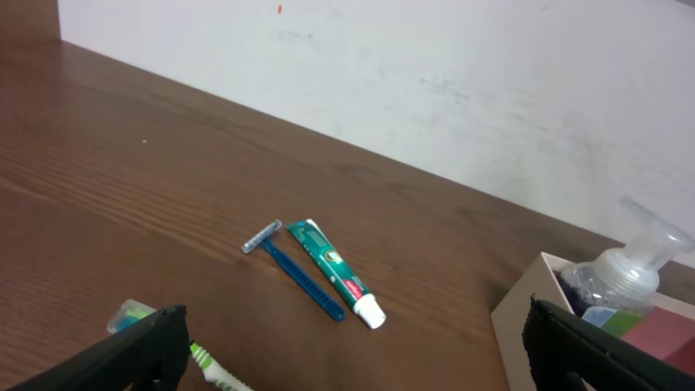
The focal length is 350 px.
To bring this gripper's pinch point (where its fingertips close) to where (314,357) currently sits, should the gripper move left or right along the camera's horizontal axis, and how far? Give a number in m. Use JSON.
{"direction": "left", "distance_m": 0.027}

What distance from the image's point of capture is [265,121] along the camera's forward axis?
59.3 cm

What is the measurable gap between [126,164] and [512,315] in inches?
16.92

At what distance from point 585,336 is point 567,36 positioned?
0.571 m

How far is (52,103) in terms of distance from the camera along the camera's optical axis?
0.436 meters

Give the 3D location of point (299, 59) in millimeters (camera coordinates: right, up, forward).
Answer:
(-83, 221, 565)

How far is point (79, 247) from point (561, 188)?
26.86 inches

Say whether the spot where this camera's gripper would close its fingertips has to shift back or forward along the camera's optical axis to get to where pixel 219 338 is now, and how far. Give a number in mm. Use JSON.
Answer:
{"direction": "forward", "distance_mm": 161}

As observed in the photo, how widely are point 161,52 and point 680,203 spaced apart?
925 millimetres

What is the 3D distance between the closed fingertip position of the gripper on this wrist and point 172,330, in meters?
0.044

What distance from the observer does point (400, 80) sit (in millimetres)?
561

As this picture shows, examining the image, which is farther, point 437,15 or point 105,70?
point 105,70

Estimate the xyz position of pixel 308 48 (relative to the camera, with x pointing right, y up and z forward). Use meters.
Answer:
(-0.066, 0.234, 0.555)

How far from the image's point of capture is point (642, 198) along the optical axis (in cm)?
60.8

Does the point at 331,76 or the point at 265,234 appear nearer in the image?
the point at 265,234

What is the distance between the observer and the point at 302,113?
60.9cm

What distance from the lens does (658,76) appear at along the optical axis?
1.681ft

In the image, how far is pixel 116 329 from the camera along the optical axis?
229 millimetres

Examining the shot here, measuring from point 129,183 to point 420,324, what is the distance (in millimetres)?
325

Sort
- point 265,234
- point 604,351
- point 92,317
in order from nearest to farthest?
point 604,351, point 92,317, point 265,234

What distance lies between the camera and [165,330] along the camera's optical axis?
0.272 feet

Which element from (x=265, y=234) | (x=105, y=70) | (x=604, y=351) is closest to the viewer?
(x=604, y=351)

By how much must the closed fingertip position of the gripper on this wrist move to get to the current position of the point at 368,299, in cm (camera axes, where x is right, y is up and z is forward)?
(1.6, -5.5, 21.2)

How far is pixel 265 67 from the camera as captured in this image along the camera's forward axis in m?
0.579

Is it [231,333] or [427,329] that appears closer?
[231,333]

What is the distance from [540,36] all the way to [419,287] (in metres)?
0.407

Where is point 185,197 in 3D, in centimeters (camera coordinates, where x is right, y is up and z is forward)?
(-17.6, 0.0, 37.2)
